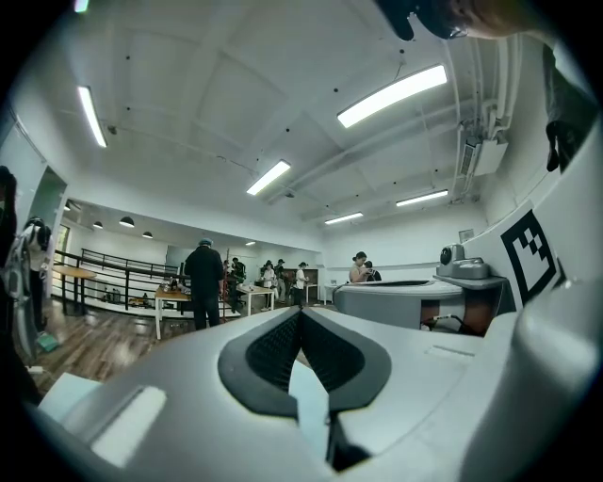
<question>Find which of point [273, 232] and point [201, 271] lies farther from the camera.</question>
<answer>Point [273, 232]</answer>
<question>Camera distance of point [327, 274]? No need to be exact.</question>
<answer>5.6 m</answer>
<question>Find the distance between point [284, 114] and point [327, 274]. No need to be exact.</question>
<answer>5.3 m</answer>
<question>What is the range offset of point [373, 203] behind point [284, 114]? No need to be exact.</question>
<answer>2.0 m</answer>
